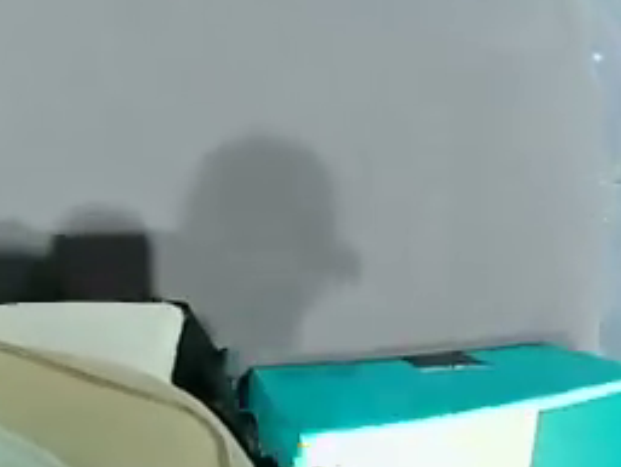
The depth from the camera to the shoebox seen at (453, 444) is 41.8cm.
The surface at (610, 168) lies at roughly 48.1cm from the camera.
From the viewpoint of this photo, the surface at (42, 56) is 32.6cm away.
